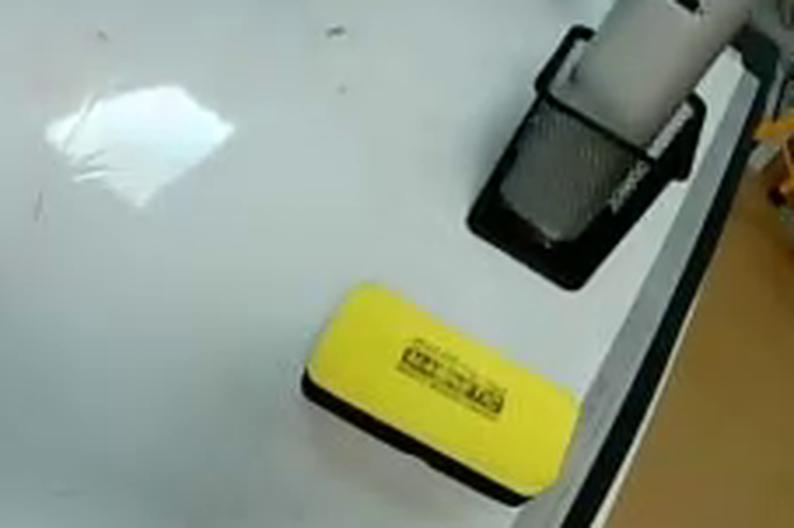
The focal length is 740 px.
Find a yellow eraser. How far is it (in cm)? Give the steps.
Position in the image: (397, 372)
Opposite edges: (323, 330), (561, 463)
Size in the image = sqrt((561 - 323)^2 + (463 - 330)^2) = 273 px
Physical size: about 11.0 cm
Depth = focal length * physical size / size in the image = 740 * 11.0 / 273 = 29.8 cm
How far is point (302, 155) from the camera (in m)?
0.372
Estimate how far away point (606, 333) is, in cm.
37.5
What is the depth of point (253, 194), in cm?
34.8
